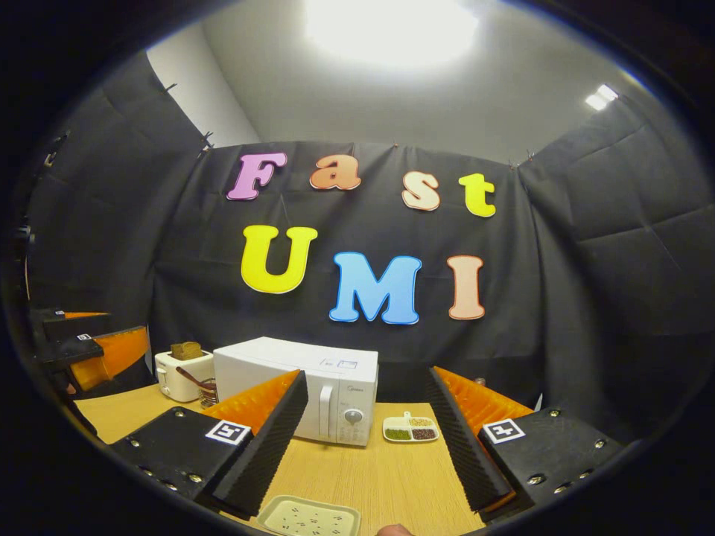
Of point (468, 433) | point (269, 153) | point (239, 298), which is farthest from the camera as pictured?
point (269, 153)

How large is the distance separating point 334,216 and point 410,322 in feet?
1.983

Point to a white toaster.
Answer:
(178,381)

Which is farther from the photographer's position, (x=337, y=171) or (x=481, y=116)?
(x=481, y=116)

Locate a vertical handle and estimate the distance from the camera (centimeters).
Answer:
(325, 410), 41.1 centimeters

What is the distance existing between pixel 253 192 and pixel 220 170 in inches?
14.24

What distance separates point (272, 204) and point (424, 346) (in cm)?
98.9

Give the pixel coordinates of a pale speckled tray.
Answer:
(310, 517)

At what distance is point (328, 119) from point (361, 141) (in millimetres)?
1565

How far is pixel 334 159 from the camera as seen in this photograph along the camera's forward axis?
111.2 cm

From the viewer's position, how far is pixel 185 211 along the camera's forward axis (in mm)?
1032

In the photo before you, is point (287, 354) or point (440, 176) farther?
point (440, 176)

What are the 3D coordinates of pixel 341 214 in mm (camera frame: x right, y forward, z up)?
(-72, 1025, 271)

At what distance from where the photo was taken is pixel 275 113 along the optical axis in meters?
2.144

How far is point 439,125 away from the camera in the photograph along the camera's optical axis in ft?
6.925

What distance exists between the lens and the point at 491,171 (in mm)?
1089

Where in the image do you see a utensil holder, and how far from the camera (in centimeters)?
[207, 388], 48.0 centimeters

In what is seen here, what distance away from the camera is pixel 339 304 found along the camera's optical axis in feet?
3.000

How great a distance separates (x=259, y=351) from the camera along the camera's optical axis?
0.554 m

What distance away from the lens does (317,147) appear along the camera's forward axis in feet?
3.815

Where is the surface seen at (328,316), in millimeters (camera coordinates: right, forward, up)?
(-113, 907, -213)
